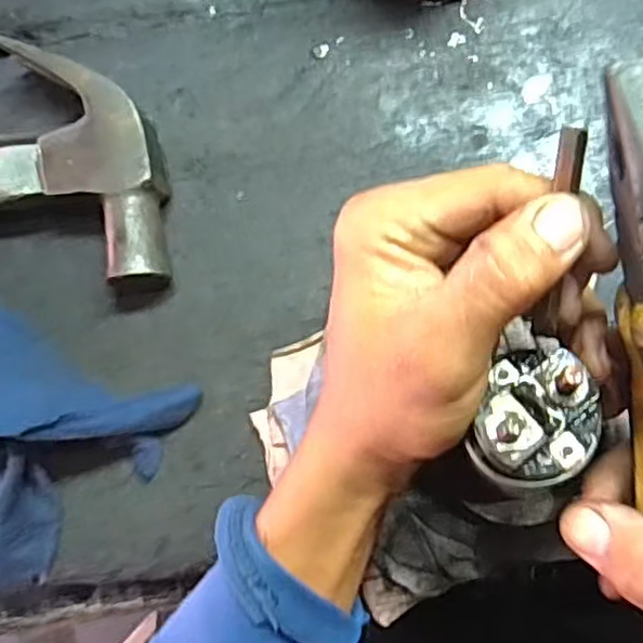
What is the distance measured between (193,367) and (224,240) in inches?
2.55

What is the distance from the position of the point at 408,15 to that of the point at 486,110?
0.068 m

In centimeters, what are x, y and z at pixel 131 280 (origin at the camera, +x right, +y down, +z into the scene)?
(-8.2, -1.9, 37.4)

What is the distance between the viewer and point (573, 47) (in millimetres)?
358

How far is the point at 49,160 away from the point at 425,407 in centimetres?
24.5

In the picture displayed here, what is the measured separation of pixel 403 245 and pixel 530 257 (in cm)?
4.8

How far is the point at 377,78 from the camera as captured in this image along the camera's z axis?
0.377 meters

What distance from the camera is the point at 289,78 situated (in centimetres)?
39.0

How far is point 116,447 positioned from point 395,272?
18.7 centimetres

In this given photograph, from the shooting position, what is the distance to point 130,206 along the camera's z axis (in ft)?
1.228

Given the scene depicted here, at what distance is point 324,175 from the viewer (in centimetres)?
37.8

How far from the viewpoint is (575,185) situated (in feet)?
0.675

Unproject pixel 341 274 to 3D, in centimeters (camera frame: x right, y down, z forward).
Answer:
(1.0, -1.6, 24.5)

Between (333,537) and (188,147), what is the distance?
8.65 inches

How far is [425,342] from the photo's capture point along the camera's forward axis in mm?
213

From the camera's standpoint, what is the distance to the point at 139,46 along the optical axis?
416 millimetres

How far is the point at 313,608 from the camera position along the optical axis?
0.273m

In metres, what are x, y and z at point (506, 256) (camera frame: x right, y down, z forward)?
(0.053, -0.019, 0.197)
